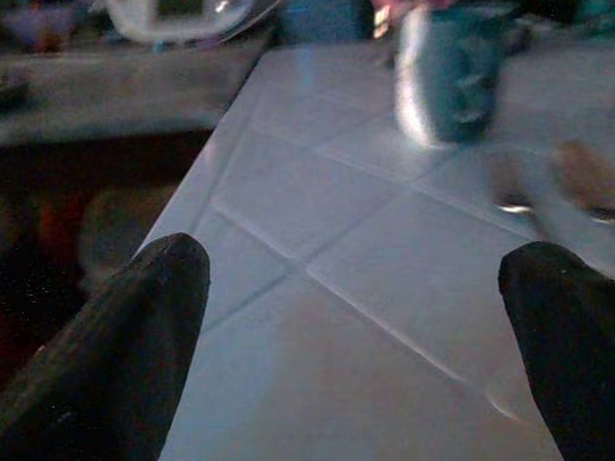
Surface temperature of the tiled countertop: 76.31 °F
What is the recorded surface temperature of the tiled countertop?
76.31 °F
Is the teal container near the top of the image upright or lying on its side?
Upright
Report the point-to-point distance between the mug located at (454,68) and the surface at (614,355).
They're about 11.3 in apart.
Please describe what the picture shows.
The blurry picture shows two dark gripper fingers over a pale tiled surface, with a teal container and some elongated objects with shiny parts farther away.
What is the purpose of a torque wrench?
A torque wrench is used to tighten a fastener to a specified torque.
how far is it the surface at (398,138) to the surface at (187,178)
Straight line: 6.6 in.
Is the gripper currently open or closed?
The gripper is open.
